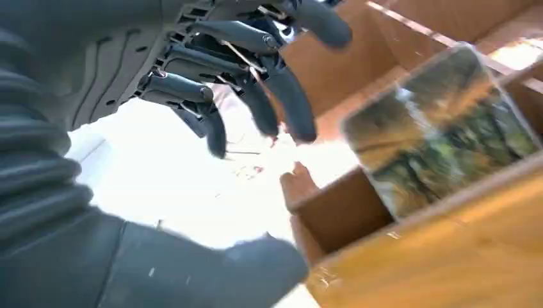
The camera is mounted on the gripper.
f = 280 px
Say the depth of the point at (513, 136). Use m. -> 0.098 meters
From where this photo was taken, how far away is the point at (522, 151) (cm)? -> 9.8 centimeters
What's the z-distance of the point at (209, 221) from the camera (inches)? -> 17.6 inches
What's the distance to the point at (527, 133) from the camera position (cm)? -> 9.7 centimeters
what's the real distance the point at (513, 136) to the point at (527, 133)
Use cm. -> 0.4 centimeters
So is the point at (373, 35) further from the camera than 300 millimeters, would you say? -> nope
